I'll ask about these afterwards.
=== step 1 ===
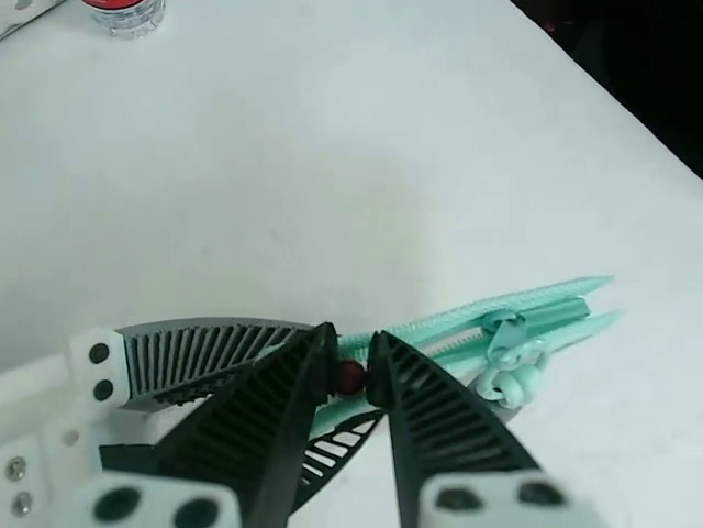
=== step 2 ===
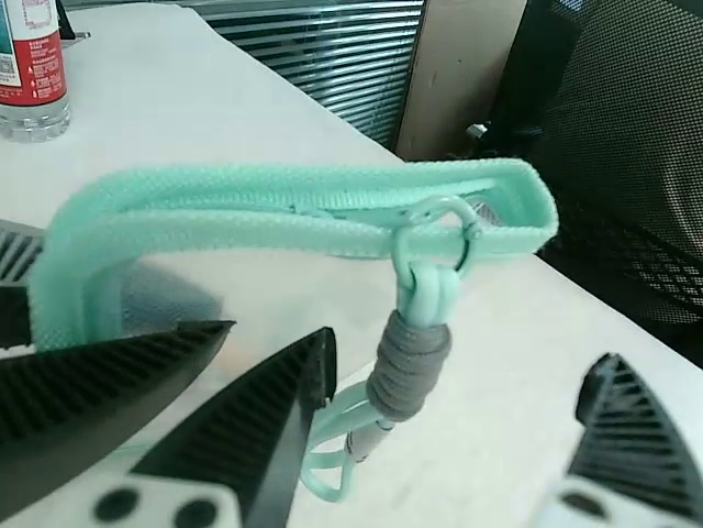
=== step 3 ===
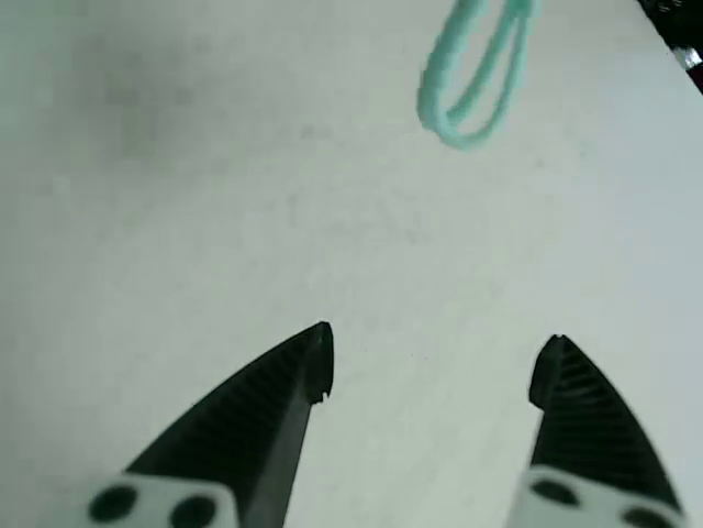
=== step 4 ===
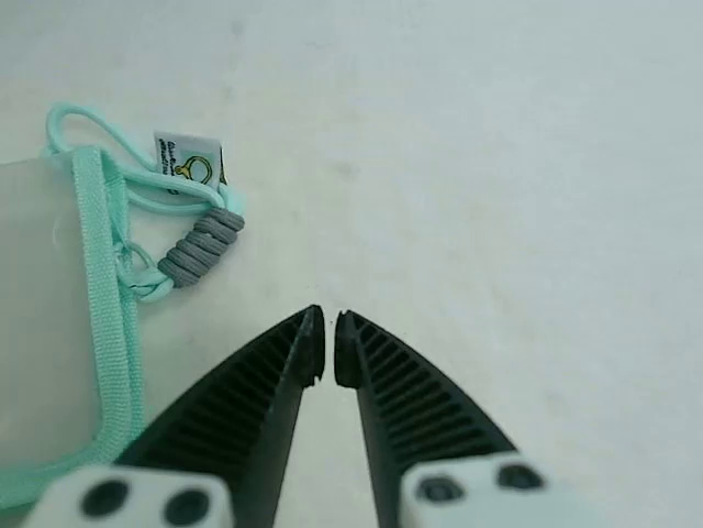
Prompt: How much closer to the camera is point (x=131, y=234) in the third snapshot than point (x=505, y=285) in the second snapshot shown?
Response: 174 mm.

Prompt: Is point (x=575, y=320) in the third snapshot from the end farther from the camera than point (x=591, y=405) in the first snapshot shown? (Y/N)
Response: Y.

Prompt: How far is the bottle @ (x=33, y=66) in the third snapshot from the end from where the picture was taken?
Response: 351 mm.

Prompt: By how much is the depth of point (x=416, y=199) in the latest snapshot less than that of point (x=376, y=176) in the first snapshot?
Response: 133 mm.

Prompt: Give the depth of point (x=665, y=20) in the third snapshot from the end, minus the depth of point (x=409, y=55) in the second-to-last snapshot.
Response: 258 mm.

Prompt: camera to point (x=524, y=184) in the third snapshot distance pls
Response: 330 mm.

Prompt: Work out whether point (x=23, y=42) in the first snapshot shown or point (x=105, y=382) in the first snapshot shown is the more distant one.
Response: Point (x=23, y=42) in the first snapshot shown.

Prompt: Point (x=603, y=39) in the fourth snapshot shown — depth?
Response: 286 mm.

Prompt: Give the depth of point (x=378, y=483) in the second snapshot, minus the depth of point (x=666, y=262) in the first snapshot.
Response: -95 mm.

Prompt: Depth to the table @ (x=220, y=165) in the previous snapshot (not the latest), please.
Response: 266 mm.

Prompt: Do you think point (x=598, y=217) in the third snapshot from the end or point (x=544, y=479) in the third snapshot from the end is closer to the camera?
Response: Point (x=544, y=479) in the third snapshot from the end.

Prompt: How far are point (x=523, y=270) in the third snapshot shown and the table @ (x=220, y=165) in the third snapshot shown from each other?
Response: 202 mm.

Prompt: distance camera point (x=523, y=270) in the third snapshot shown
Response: 330 mm.

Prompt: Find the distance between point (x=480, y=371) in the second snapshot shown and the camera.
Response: 357 mm.

